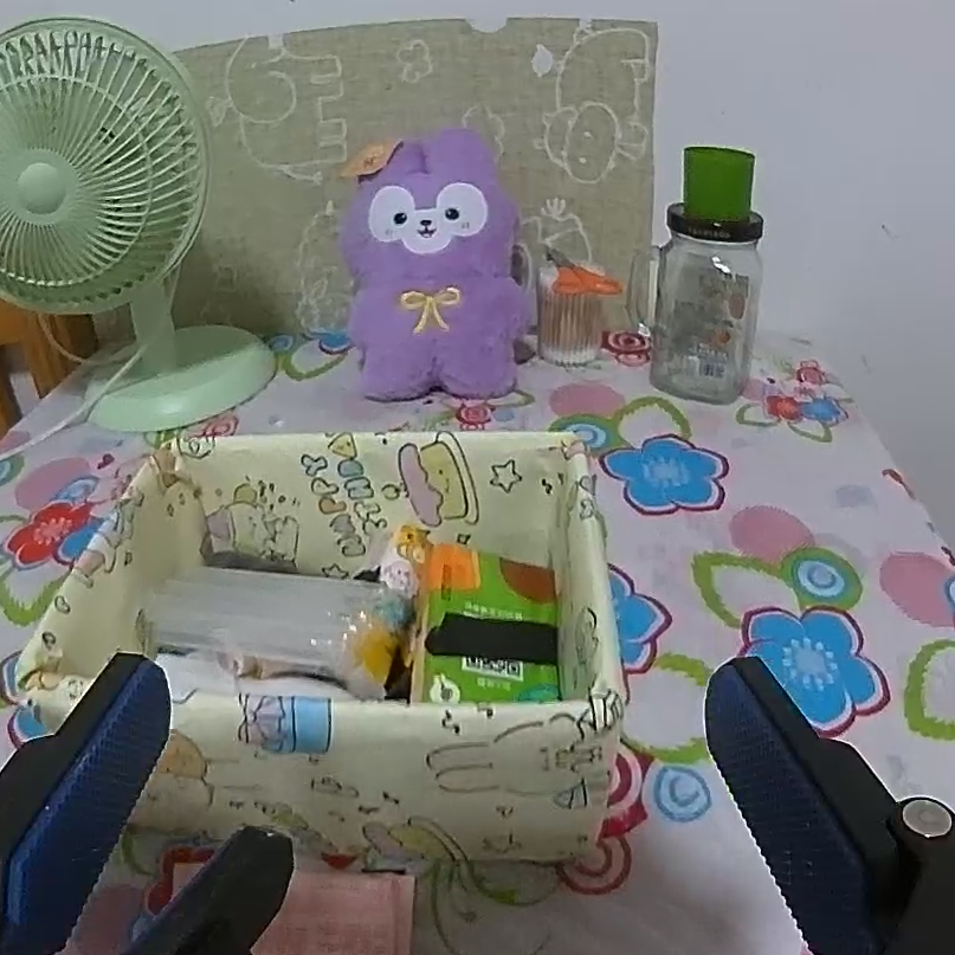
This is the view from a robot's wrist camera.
If a vertical line swept across the image from right to left, which would it hit last: the green desk fan @ (x=70, y=154) or the purple plush toy @ (x=438, y=314)? Return JSON.

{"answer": "the green desk fan"}

Is the green desk fan @ (x=70, y=154) more or less of a hazard to an arm working on the left side of the view than to one on the right? Return JSON.

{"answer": "more"}

Sliding the green lid @ (x=714, y=169) toward the purple plush toy @ (x=438, y=314)? Push it left or right, as the camera sees it? Return JSON.

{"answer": "left"}

Which side of the green lid @ (x=714, y=169) do I nudge, right or left, so it ends up farther from the middle of the image? Return JSON.

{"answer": "left"}

